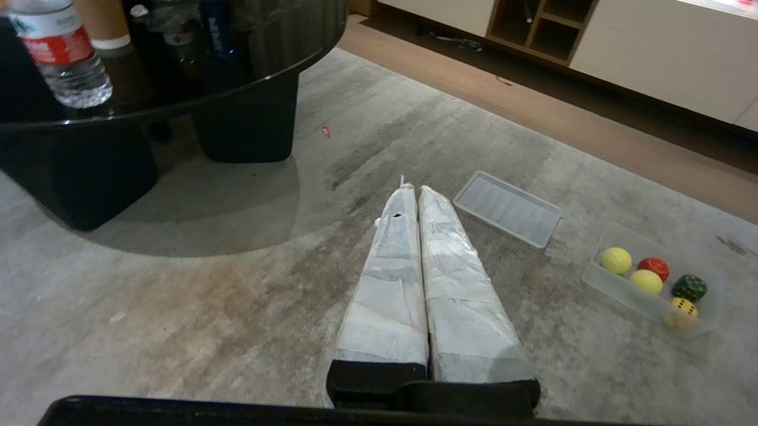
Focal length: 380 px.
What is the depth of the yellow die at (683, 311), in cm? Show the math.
True span ≈ 6.7 cm
Opposite edges: (675, 328), (688, 301)
Apparent span = √((688 − 675)² + (328 − 301)²) = 30 px
Depth = focal length × true span ÷ apparent span = 380 × 6.7 ÷ 30 = 84.9 cm
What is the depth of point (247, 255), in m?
0.897
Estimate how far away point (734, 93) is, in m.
1.271
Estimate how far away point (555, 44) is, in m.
1.562
